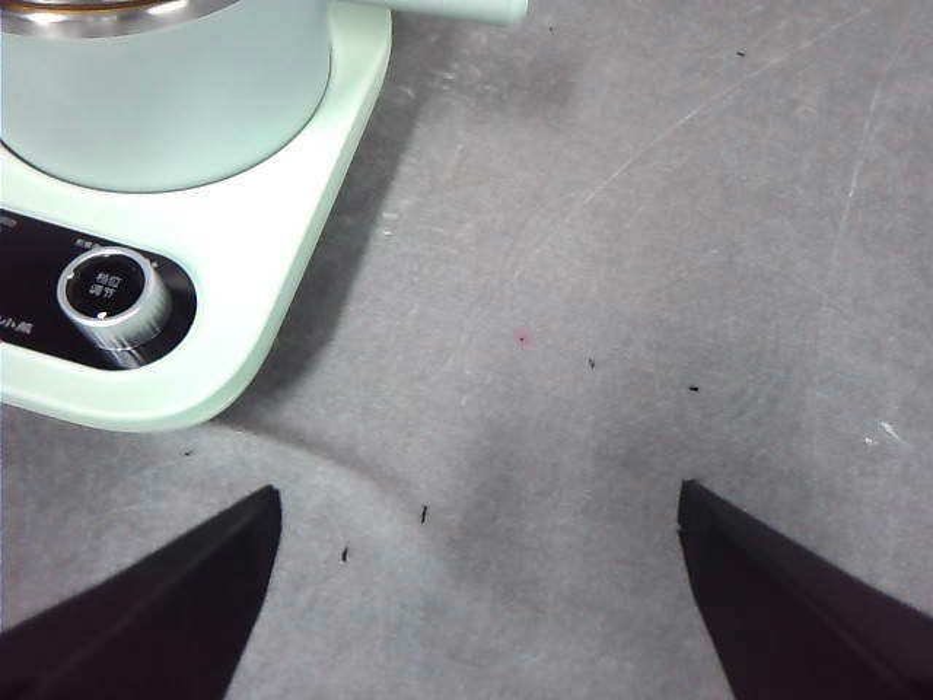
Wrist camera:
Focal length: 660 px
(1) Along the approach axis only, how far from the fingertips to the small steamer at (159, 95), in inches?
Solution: 6 inches
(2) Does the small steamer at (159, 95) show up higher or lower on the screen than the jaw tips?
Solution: higher
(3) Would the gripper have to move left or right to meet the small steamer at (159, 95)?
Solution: left
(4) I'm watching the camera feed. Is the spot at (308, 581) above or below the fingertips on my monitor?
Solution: below
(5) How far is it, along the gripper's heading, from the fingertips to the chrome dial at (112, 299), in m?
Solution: 0.12 metres
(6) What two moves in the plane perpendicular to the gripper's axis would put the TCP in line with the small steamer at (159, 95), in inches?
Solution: 4 inches to the left / 3 inches up
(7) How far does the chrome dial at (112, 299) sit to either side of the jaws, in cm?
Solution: 13 centimetres to the left
